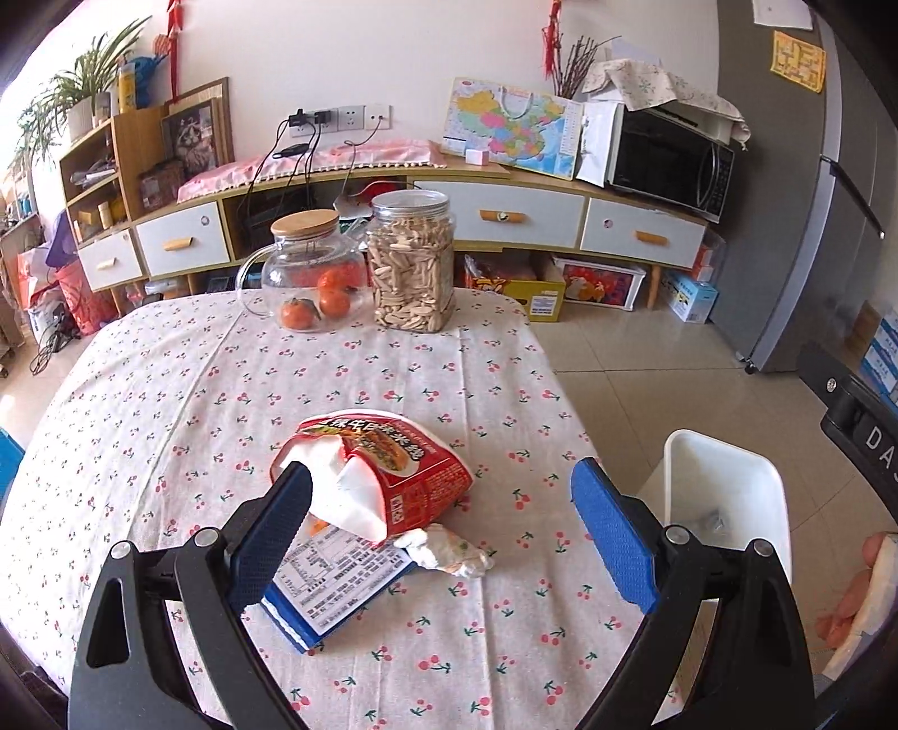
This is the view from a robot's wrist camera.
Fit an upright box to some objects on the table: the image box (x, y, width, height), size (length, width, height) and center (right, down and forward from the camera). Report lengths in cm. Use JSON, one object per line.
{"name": "crumpled white tissue", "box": [394, 523, 100, 55], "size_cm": [5.6, 2.7, 4.3], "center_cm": [-0.2, 11.9, 19.1]}

